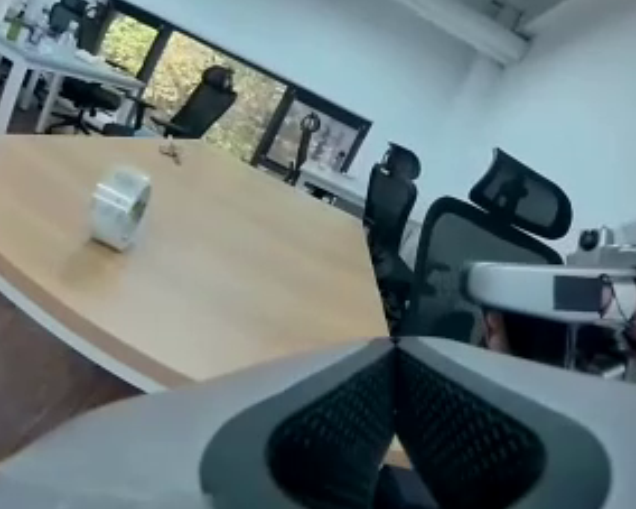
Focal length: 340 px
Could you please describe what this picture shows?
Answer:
A roll of clear tape stands on a light wooden table in a white-walled room with black office chairs and desks, seen from above a gripper's textured dark fingers.
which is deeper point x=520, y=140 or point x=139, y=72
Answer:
point x=139, y=72
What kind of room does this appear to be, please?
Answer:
It appears to be an office with desks, chairs and windows.
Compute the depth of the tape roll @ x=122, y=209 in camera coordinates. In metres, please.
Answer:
0.39
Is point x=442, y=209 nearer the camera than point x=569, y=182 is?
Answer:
Yes
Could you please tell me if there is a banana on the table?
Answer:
No, there isn't.
